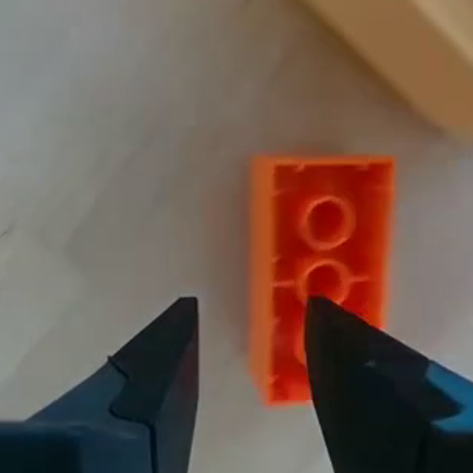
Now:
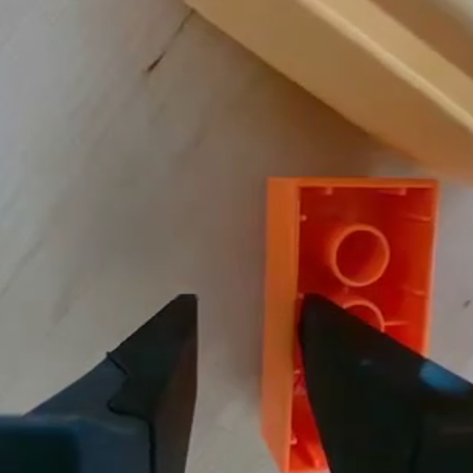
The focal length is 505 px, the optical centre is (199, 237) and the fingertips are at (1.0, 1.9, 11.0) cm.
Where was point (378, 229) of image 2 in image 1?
[344, 200]
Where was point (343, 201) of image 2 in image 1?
[313, 176]
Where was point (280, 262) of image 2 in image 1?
[259, 229]
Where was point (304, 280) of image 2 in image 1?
[279, 245]
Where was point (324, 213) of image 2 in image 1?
[296, 187]
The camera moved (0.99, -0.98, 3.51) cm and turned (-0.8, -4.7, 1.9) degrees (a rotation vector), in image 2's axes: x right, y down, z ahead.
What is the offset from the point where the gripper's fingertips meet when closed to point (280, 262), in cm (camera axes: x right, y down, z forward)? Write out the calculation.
Match in image 1: (259, 229)
Lens distortion: small
Corrected for the turn = (259, 229) rotated by (0.8, 4.7, -1.9) degrees = (301, 219)
Disparity in y = 219 − 262 = -43 px
Pixels from centre = 219 − 237 = -18 px
Depth = (focal length × move down − pixels from centre × move ahead) ÷ disparity = (505 × (-0.98) − (-18) × 3.51) ÷ (-43) = (-494.9 − (-63.18)) ÷ (-43) = -431.72 ÷ (-43) = 10.0 cm
Right of the camera = (x − centre x) × depth ÷ focal length = (280 − 199) × 10.0 ÷ 505 = 1.6 cm
Down from the camera = (y − centre y) × depth ÷ focal length = (262 − 237) × 10.0 ÷ 505 = 0.5 cm
Offset = (right, down, depth) − fingertips = (1.6, 0.5, 10.0) − (1.0, 1.9, 11.0) = (0.6, -1.4, -1.0) cm
Is that point where the fingertips would close? maybe
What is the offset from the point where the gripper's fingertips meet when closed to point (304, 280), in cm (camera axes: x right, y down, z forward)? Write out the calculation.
Match in image 1: (279, 245)
Lens distortion: small
Corrected for the turn = (279, 245) rotated by (0.8, 4.7, -1.9) degrees = (322, 235)
Disparity in y = 235 − 280 = -45 px
Pixels from centre = 235 − 237 = -2 px
Depth = (focal length × move down − pixels from centre × move ahead) ÷ disparity = (505 × (-0.98) − (-2) × 3.51) ÷ (-45) = (-494.9 − (-7.02)) ÷ (-45) = -487.88 ÷ (-45) = 10.8 cm
Right of the camera = (x − centre x) × depth ÷ focal length = (304 − 199) × 10.8 ÷ 505 = 2.2 cm
Down from the camera = (y − centre y) × depth ÷ focal length = (280 − 237) × 10.8 ÷ 505 = 0.9 cm
Offset = (right, down, depth) − fingertips = (2.2, 0.9, 10.8) − (1.0, 1.9, 11.0) = (1.2, -1.0, -0.2) cm
Is that point where the fingertips would close? yes
